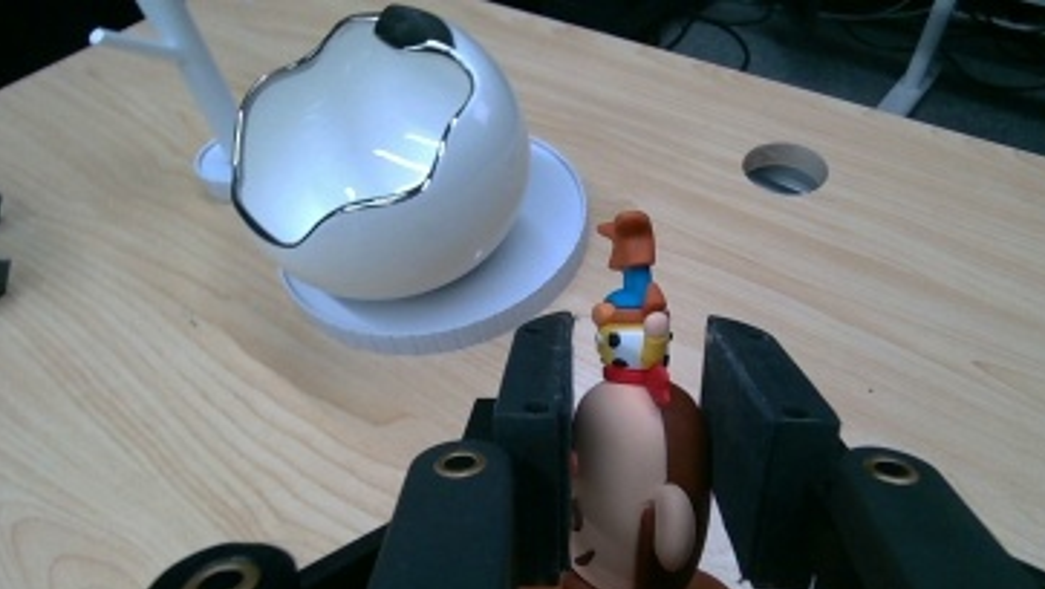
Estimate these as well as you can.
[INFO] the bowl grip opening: 0.119 metres
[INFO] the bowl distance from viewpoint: 0.320 metres
